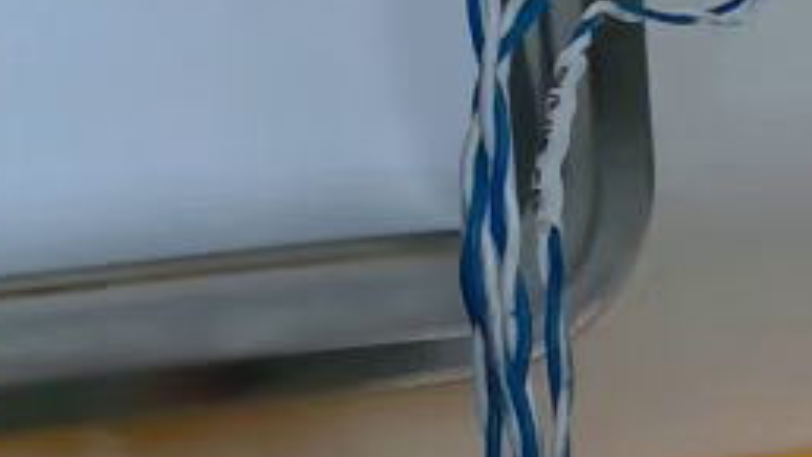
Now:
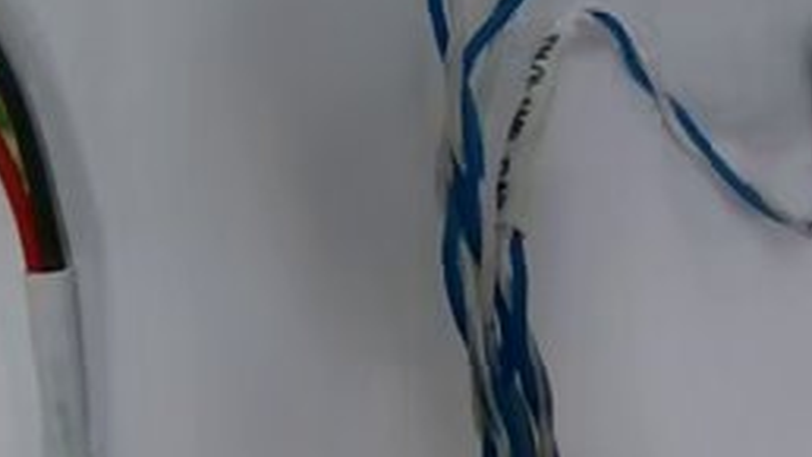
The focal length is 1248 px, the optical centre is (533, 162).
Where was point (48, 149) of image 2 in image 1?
out of view
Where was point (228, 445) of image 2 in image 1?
out of view
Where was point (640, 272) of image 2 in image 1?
out of view
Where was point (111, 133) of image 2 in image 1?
out of view
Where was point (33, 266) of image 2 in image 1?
out of view
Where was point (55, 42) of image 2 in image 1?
out of view
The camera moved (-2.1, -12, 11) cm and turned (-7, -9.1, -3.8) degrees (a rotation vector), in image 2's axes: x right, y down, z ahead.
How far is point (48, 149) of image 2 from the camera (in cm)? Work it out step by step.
Match in image 1: out of view, so can't triangulate
Depth by eye ≈ 12.7 cm
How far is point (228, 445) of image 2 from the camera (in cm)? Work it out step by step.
Match in image 1: out of view, so can't triangulate
Depth by eye ≈ 13.8 cm
